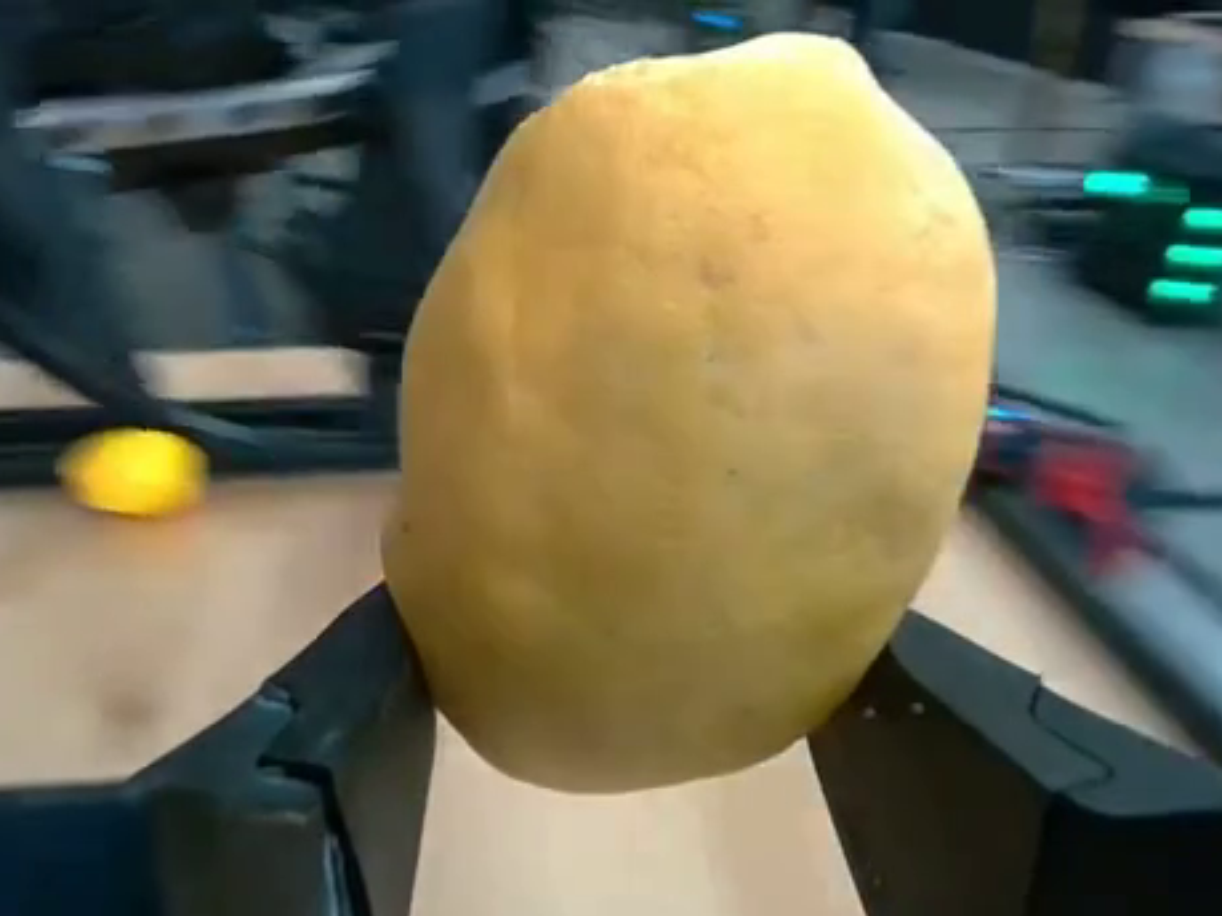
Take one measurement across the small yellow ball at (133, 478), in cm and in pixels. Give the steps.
True size ≈ 5.3 cm
Opposite edges: (133, 430), (133, 515)
Apparent size = 515 − 430 = 85 px
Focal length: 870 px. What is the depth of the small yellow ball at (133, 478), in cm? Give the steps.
Distance from the camera = focal length × true size ÷ apparent size = 870 × 5.3 ÷ 85 = 54.2 cm
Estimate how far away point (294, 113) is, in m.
0.204
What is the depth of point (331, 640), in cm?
8.6
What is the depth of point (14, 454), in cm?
56.7
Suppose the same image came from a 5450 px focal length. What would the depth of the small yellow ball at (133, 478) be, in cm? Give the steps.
Distance from the camera = focal length × true size ÷ apparent size = 5450 × 5.3 ÷ 85 = 339.8 cm
